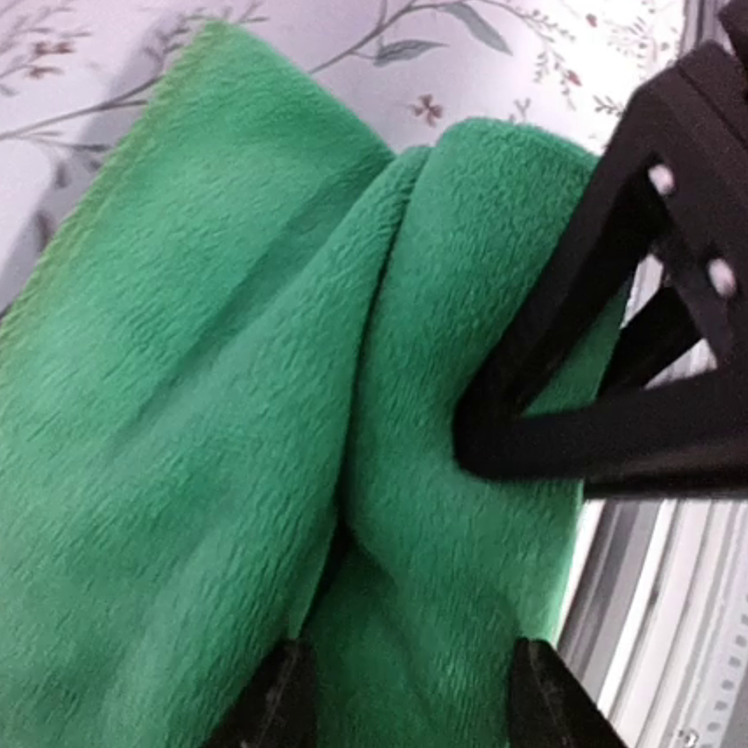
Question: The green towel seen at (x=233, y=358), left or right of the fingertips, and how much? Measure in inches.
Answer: 1.3 in left

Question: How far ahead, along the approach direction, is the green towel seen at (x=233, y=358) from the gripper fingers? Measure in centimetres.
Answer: 3.2 cm

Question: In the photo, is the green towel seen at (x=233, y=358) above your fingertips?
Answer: yes

